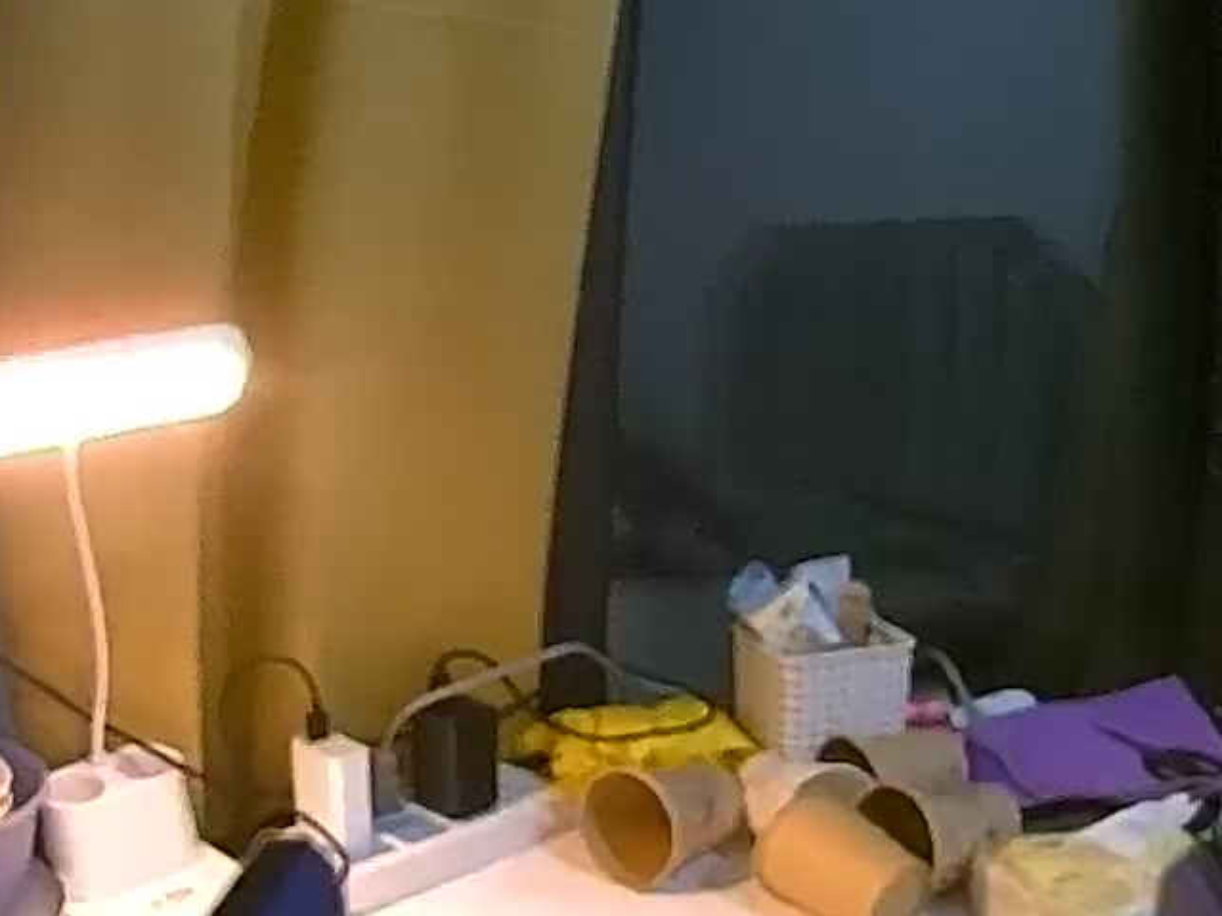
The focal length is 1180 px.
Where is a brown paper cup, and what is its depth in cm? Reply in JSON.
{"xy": [827, 861], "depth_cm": 61.8}
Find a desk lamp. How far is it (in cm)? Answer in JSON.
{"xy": [127, 851], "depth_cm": 55.9}
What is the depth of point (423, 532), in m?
0.680
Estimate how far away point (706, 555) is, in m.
0.922
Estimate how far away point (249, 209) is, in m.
0.591
